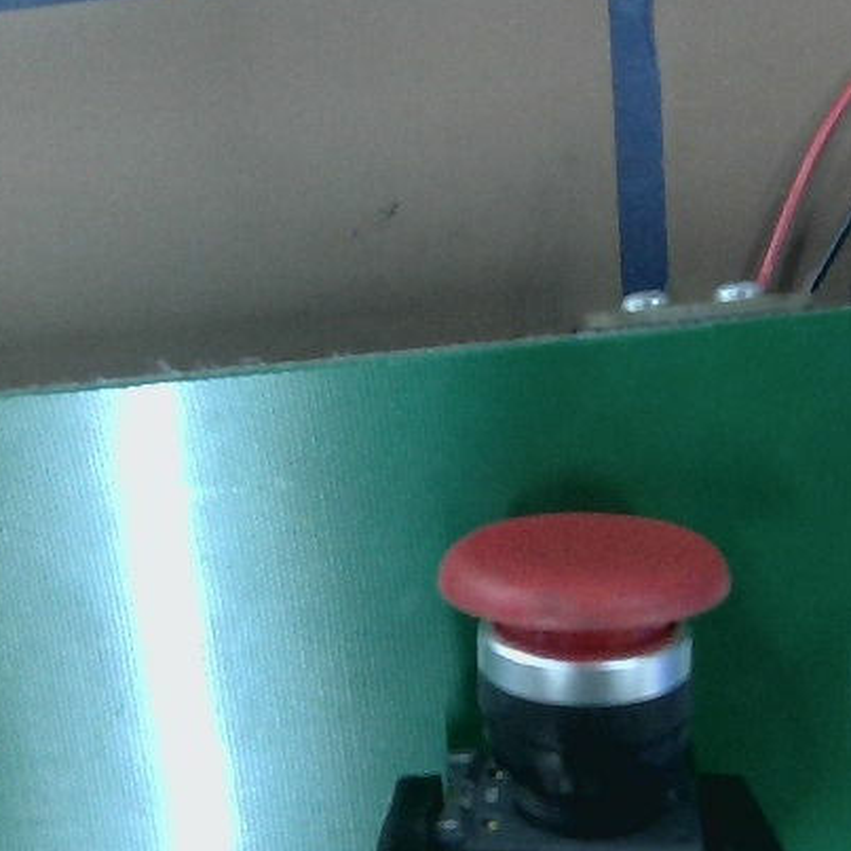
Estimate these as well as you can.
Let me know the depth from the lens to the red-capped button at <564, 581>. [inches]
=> 5.1 inches
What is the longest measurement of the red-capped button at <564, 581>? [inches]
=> 1.6 inches
